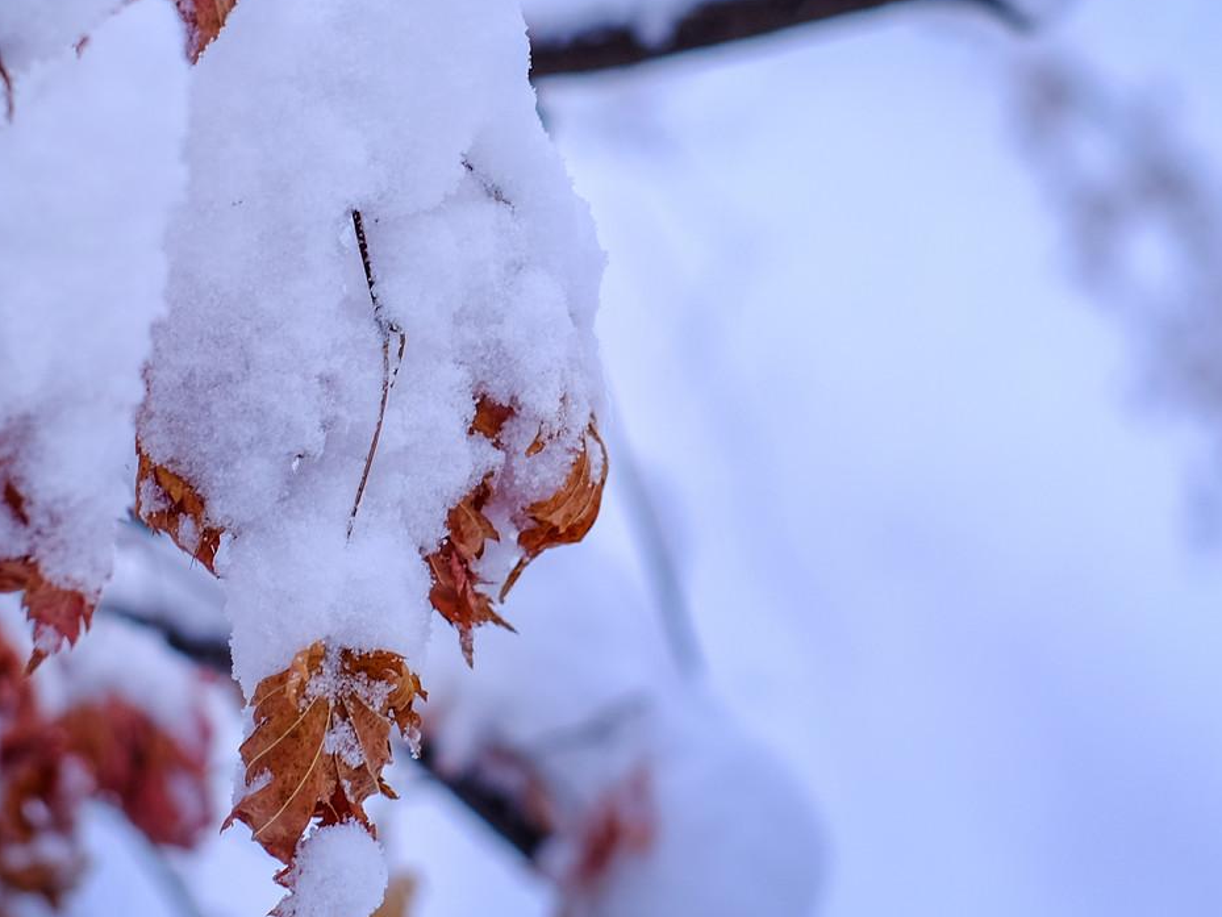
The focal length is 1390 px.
Operator: Check whether the width of the dried leaf @ column 321, row 743 is under 0.8in. (Y/N)
Robot: N.
Operator: The thin twig @ column 384, row 359 — how long is it in inches?
Robot: 2.5in.
